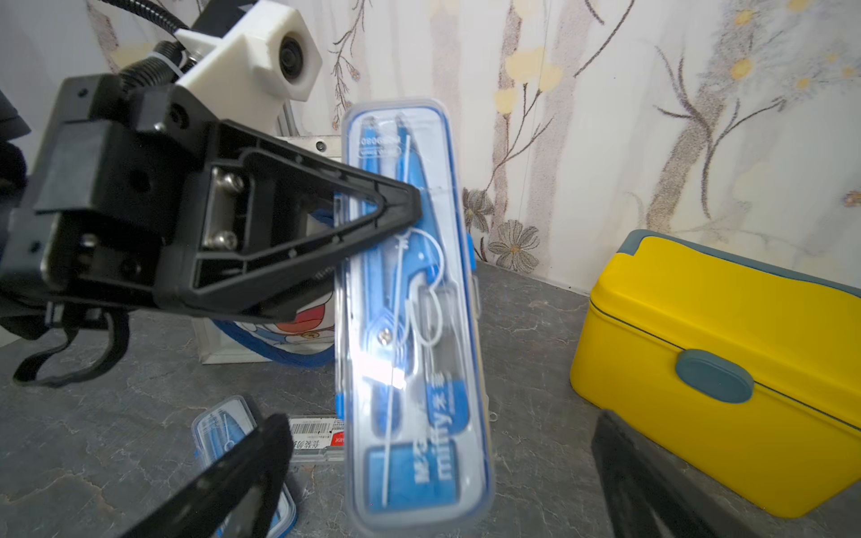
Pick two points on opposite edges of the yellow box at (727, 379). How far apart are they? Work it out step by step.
Real size ≈ 19.4 cm
Edges: (702, 470), (760, 263)
Size in the image = √((760 - 702)² + (470 - 263)²) = 215 px
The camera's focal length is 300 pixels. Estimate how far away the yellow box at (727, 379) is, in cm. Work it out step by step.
Depth = focal length × real size / size in the image = 300 × 19.4 / 215 = 27.1 cm
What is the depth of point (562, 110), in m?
0.451
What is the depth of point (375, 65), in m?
0.590
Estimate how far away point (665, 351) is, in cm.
25.9
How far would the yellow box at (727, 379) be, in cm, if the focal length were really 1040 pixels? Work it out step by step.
Depth = focal length × real size / size in the image = 1040 × 19.4 / 215 = 93.8 cm
